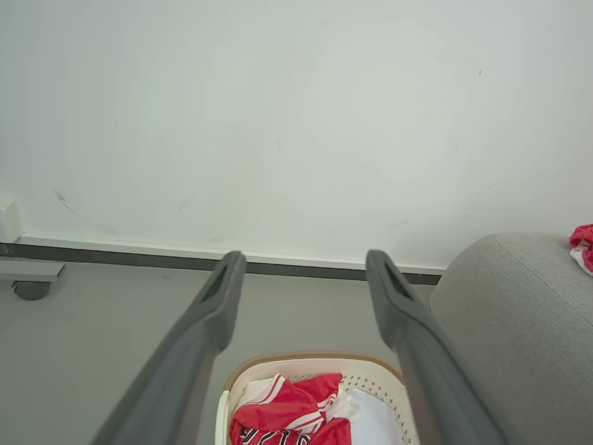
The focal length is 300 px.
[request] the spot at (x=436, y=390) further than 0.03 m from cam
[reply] Yep.
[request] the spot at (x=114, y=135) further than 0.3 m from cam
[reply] Yep.
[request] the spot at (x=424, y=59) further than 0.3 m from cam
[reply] Yep.
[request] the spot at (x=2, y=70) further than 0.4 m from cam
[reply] Yep.
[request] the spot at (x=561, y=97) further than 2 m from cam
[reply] Nope.
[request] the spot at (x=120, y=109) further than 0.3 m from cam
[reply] Yep.
